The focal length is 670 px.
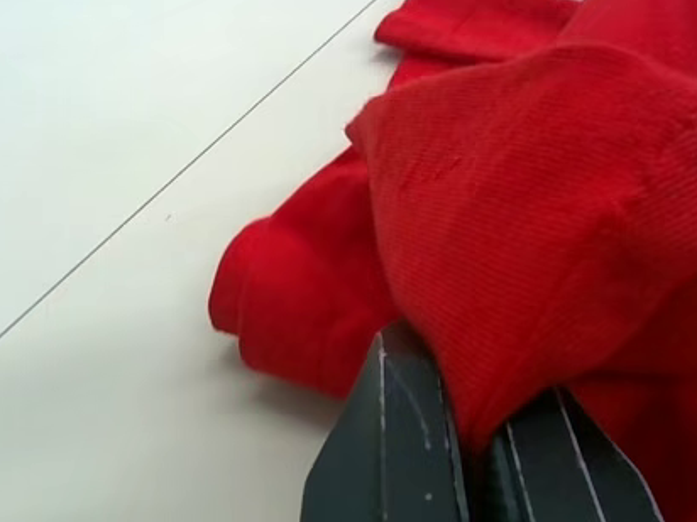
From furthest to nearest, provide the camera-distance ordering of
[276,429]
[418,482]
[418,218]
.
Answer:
[276,429] → [418,218] → [418,482]

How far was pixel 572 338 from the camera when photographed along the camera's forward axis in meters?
0.07

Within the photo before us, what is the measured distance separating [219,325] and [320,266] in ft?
0.09

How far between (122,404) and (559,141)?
10.8cm

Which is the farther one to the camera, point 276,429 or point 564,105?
point 276,429

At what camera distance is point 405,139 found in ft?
0.33

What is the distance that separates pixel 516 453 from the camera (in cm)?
6.2

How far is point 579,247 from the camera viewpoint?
65 mm

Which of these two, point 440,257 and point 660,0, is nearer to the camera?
point 440,257

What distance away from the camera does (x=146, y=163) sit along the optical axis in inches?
7.99

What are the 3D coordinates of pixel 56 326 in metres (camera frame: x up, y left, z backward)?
(-0.016, 0.069, -0.159)

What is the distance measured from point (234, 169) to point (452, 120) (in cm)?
11.7

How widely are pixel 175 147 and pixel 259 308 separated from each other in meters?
0.10

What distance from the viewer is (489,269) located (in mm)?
70

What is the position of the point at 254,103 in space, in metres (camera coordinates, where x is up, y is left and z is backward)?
(0.052, 0.031, -0.221)

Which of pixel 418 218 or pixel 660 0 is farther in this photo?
pixel 660 0

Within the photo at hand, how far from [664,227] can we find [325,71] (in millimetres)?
184

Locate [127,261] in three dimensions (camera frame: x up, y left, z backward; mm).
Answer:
(0, 57, -173)

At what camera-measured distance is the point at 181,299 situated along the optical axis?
16.1cm

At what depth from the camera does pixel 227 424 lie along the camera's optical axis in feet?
0.44

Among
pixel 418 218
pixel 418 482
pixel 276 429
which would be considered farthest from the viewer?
pixel 276 429

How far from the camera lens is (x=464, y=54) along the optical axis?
0.22m
